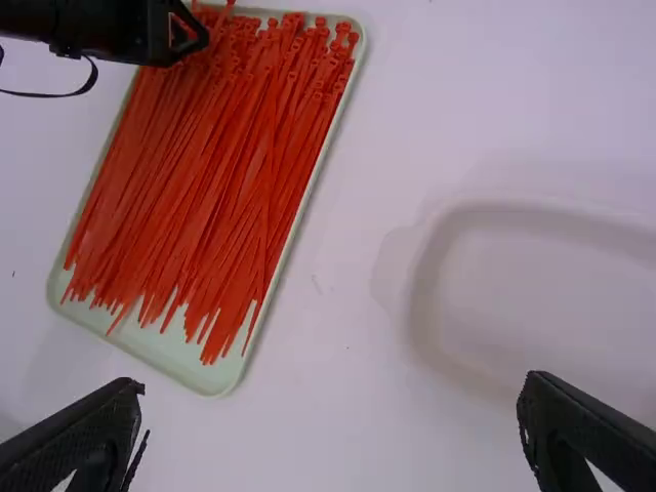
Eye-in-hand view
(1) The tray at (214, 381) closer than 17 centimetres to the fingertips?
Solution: No.
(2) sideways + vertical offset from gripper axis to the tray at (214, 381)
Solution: Left: 10.4 centimetres, down: 19.0 centimetres.
